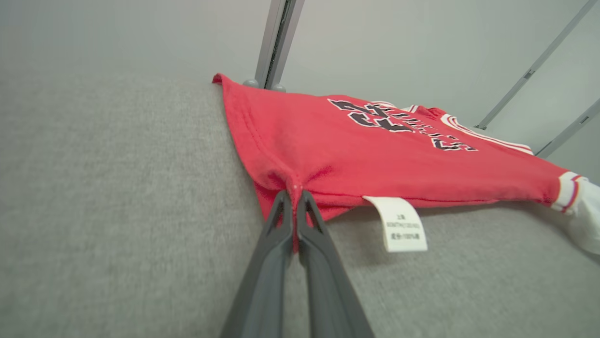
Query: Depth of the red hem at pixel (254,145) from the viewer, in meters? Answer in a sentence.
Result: The red hem at pixel (254,145) appears at a camera distance of 0.150 meters.
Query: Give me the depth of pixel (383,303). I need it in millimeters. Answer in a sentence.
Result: The distance from the camera to pixel (383,303) is 110 millimeters.
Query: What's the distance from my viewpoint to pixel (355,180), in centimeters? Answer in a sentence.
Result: In camera coordinates, pixel (355,180) has a depth of 14.2 centimeters.
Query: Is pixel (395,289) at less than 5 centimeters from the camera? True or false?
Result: false
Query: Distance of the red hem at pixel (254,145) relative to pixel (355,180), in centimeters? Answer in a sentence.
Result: The distance from pixel (355,180) to the red hem at pixel (254,145) is 6.6 centimeters.
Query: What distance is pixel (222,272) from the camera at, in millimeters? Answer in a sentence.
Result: The range from the camera to pixel (222,272) is 97 millimeters.
